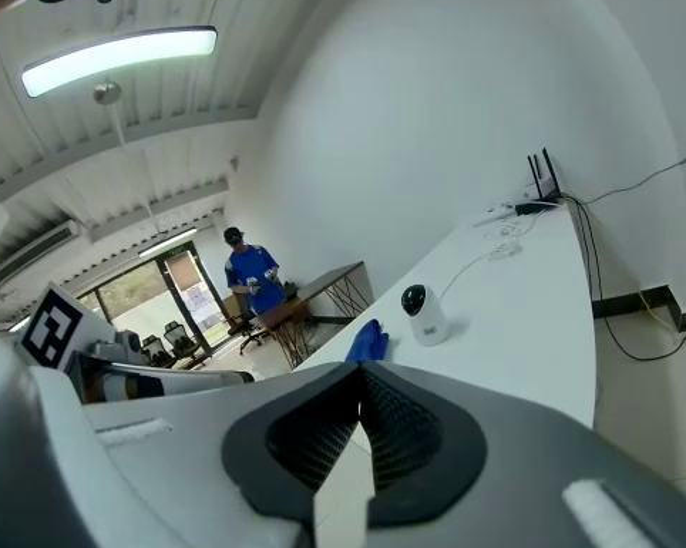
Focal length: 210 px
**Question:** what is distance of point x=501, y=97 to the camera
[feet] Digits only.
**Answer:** 2.1

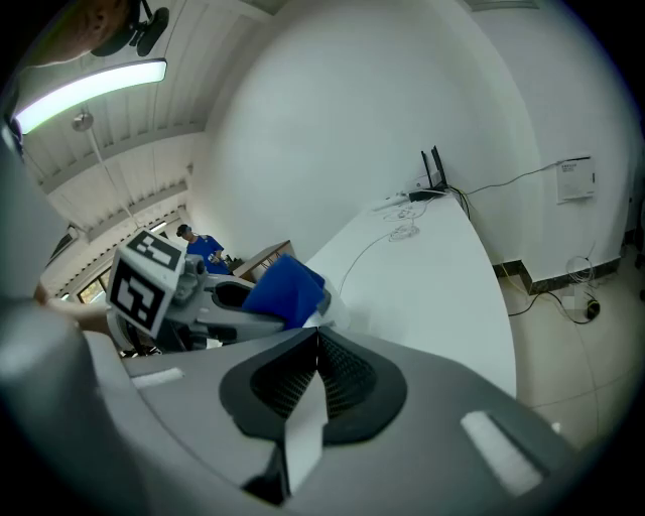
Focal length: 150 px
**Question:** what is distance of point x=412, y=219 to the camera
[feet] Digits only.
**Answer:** 1.7

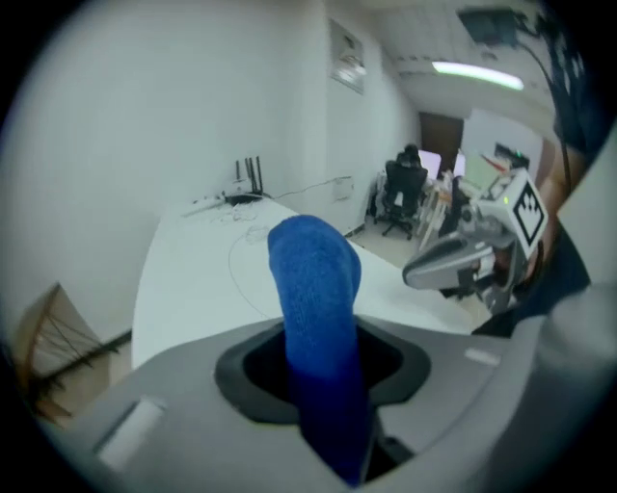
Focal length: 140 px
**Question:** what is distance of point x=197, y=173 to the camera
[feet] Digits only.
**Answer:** 2.1

